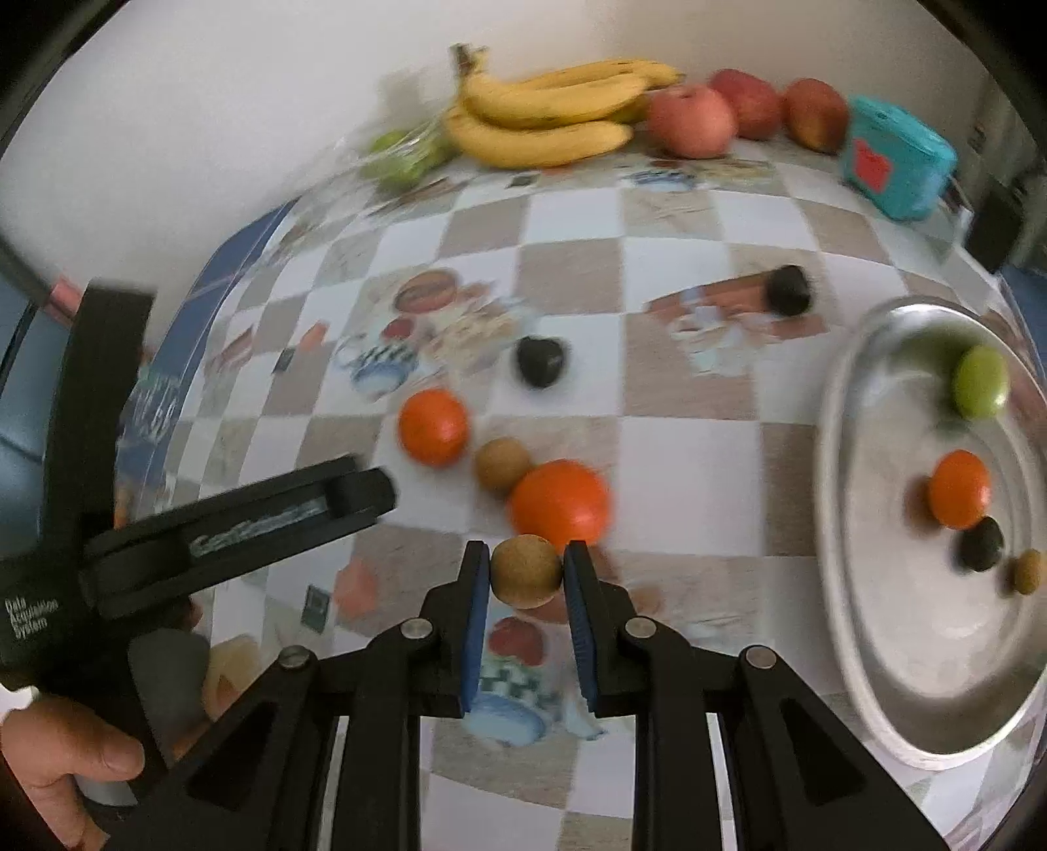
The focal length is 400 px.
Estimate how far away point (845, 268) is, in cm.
17.1
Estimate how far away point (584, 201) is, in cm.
24.4
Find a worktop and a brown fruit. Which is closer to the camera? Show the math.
Worktop: at (688, 458), depth ≈ 16.7 cm
Brown fruit: at (525, 571), depth ≈ 11.4 cm
Depths: 11.4 < 16.7
Closer: brown fruit
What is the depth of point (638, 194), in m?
0.234
